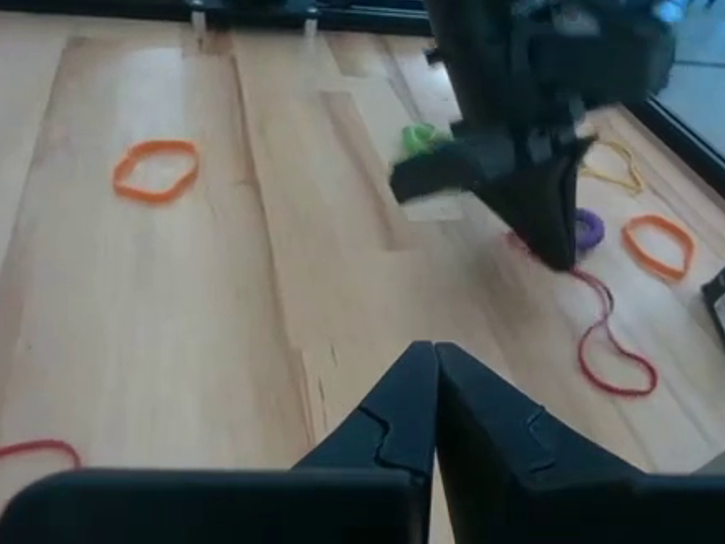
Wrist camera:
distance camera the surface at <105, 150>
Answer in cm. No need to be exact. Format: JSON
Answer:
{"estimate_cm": 37}
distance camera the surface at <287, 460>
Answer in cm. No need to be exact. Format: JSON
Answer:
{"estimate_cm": 23}
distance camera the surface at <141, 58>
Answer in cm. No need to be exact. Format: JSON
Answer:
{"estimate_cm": 46}
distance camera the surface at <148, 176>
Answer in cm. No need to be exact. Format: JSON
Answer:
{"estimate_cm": 35}
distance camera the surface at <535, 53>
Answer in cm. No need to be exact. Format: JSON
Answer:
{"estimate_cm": 26}
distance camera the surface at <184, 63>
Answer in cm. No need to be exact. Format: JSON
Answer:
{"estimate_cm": 47}
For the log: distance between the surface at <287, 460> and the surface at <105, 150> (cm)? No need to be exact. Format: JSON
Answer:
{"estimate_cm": 25}
